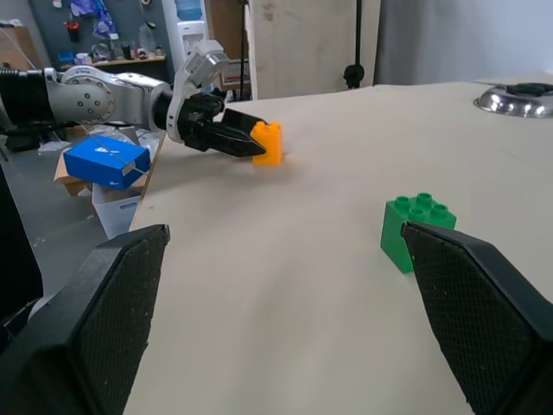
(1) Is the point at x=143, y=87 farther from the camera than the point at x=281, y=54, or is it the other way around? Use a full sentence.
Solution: Of the point at x=143, y=87 and the point at x=281, y=54, the camera is farther from the point at x=281, y=54.
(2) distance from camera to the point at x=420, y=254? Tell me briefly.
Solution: The point at x=420, y=254 sits 3.7 inches from the camera.
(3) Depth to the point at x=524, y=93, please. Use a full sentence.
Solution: From the viewpoint of this photo, the point at x=524, y=93 is 21.0 inches away.
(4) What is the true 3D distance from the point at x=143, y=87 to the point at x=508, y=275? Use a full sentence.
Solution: A string stretched from the point at x=143, y=87 to the point at x=508, y=275 would measure 16.3 inches.
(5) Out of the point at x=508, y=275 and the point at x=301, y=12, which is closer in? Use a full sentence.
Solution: Of the point at x=301, y=12 and the point at x=508, y=275, the one nearer the lens is the point at x=508, y=275.
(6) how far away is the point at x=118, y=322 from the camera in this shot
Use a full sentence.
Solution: Seen from the camera, the point at x=118, y=322 lies at a depth of 2.7 inches.
